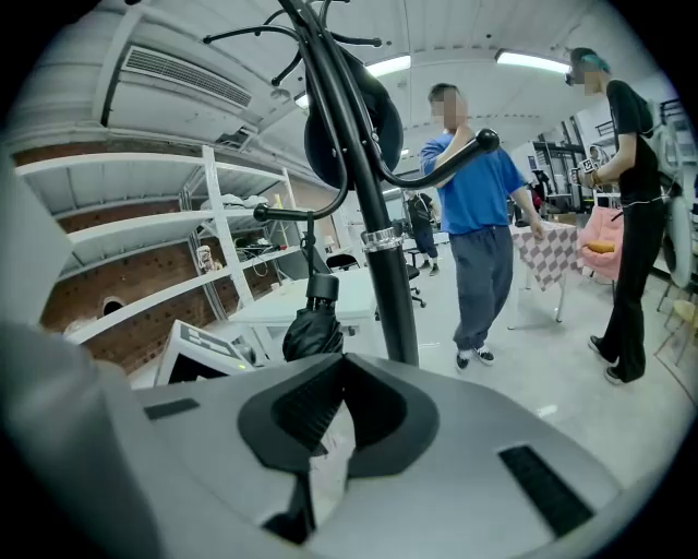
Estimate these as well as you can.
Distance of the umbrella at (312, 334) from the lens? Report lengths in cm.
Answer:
~17.8cm
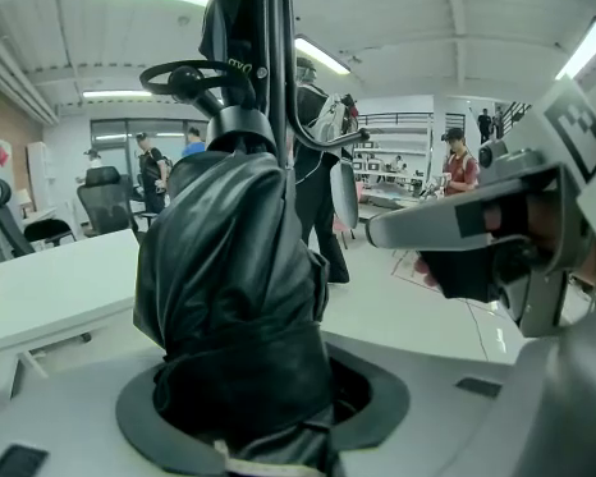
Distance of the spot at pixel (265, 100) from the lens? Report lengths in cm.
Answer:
~16.9cm
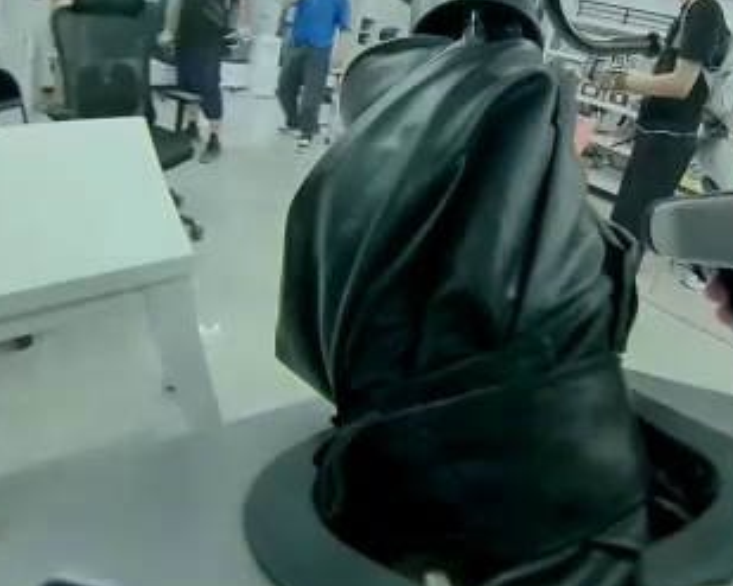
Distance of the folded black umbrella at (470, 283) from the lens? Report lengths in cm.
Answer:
~6.9cm
